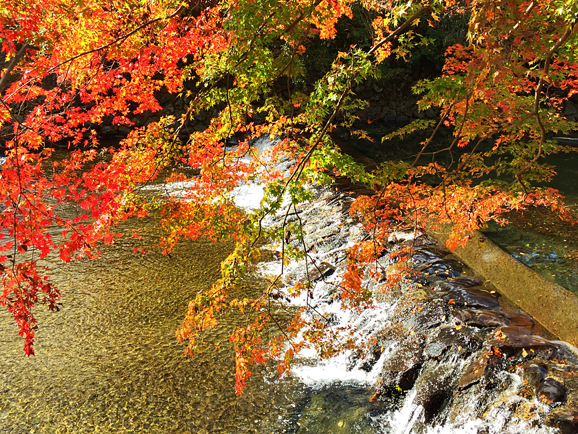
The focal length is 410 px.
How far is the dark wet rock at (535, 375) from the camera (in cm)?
387.9
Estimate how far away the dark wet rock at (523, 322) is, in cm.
488.7
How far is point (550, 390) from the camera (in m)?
3.672
